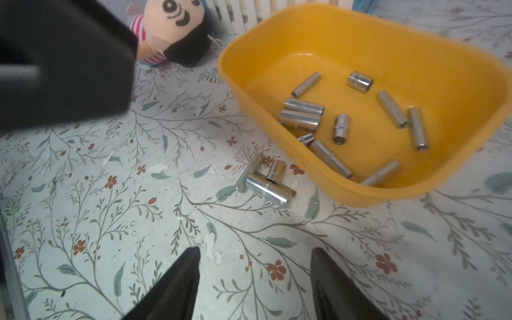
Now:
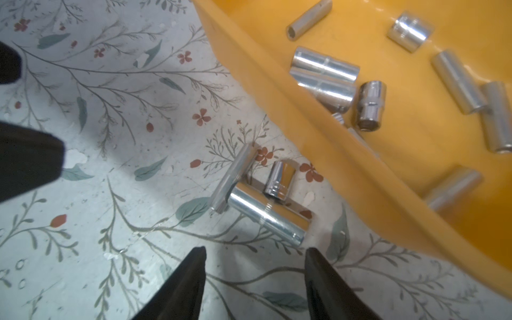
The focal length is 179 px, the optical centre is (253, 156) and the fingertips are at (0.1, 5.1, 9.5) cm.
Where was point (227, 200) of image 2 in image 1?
[245, 184]
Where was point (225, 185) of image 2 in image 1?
[243, 175]
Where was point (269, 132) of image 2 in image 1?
[271, 147]
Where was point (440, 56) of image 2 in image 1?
[379, 94]
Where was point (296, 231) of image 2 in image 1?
[282, 197]
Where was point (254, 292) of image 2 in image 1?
[260, 237]
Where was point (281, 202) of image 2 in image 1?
[276, 183]
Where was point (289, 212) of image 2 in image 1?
[279, 187]
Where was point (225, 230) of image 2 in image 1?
[244, 203]
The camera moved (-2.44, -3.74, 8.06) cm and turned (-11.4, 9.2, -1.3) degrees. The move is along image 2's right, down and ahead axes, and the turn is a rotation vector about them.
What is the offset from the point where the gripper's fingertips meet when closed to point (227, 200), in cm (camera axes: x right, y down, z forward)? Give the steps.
Match in image 1: (245, 184)
Lens distortion: small
Corrected for the turn = (245, 184) rotated by (11.4, -9.2, 1.3) degrees = (216, 148)
Parallax in y = 148 - 200 = -52 px
Pixels from centre = 148 - 156 = -8 px
Depth = (focal length * move down - pixels from centre * move ahead) / parallax = (179 * (-3.74) - (-8) * 8.06) / (-52) = (-669.46 - (-64.48)) / (-52) = -604.98 / (-52) = 11.6 cm
Right of the camera ~ -1.7 cm
Down from the camera ~ 2.6 cm
From the fingertips = (right, down, depth) - fingertips = (-1.7, 2.6, 11.6) - (0.1, 5.1, 9.5) = (-1.8, -2.5, 2.1) cm
Would the fingertips close on that exact spot? no
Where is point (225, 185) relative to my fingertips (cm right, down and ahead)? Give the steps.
Match in image 1: (243, 175)
Lens distortion: small
Corrected for the turn = (243, 175) rotated by (11.4, -9.2, 1.3) degrees = (214, 139)
Parallax in y = 139 - 185 = -46 px
Pixels from centre = 139 - 156 = -17 px
Depth = (focal length * move down - pixels from centre * move ahead) / parallax = (179 * (-3.74) - (-17) * 8.06) / (-46) = (-669.46 - (-137.02)) / (-46) = -532.44 / (-46) = 11.6 cm
Right of the camera ~ -1.8 cm
Down from the camera ~ 1.7 cm
From the fingertips = (right, down, depth) - fingertips = (-1.8, 1.7, 11.6) - (0.1, 5.1, 9.5) = (-1.9, -3.4, 2.1) cm
Would the fingertips close on that exact spot? no
